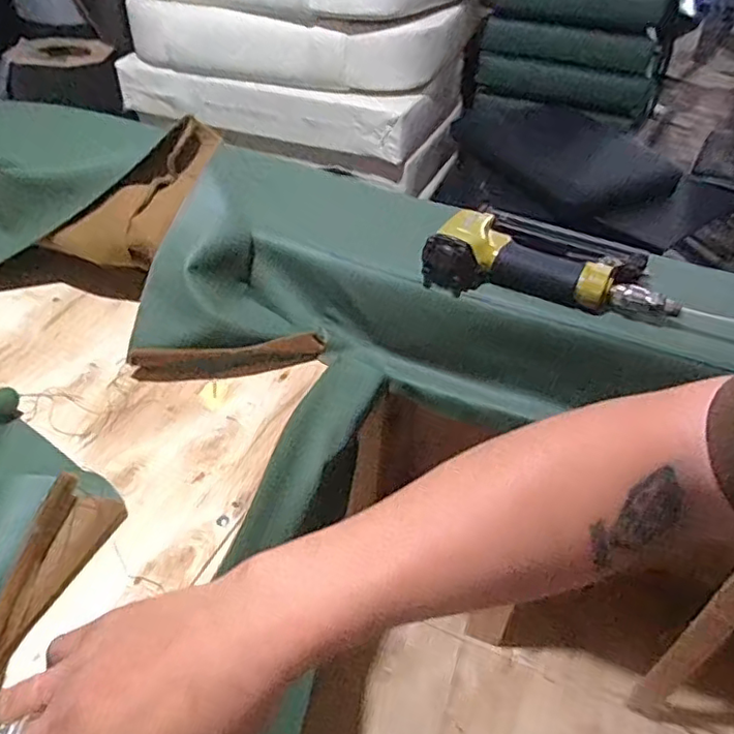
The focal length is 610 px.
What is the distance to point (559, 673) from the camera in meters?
0.83

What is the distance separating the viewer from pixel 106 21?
78.93 inches

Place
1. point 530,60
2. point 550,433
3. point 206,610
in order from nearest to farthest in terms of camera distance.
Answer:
point 206,610 < point 550,433 < point 530,60

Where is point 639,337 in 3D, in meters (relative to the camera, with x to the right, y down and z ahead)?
(0.242, -0.026, 0.545)

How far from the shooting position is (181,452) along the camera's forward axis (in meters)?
0.55

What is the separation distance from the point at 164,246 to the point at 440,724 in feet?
2.19

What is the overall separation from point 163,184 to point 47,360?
8.96 inches

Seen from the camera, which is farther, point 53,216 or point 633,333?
point 53,216

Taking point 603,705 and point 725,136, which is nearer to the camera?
point 603,705

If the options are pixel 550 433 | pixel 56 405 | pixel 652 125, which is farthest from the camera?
pixel 652 125

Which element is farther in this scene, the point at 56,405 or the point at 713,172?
the point at 713,172

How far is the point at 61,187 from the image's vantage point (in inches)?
26.36

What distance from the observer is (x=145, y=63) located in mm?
1488

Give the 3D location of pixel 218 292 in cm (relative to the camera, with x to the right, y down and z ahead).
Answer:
(-15.0, -7.6, 62.2)

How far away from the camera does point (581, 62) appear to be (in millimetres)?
1663

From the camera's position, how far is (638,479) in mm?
308

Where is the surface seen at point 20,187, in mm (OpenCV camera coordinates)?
(-374, -193, 663)

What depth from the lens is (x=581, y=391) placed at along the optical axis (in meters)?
0.59

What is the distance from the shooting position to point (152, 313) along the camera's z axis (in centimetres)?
59.5

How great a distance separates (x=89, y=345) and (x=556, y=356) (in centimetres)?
47.8

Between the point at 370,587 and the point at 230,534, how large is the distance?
0.23 meters

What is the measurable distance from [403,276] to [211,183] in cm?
22.1

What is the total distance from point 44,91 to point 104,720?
6.758 ft
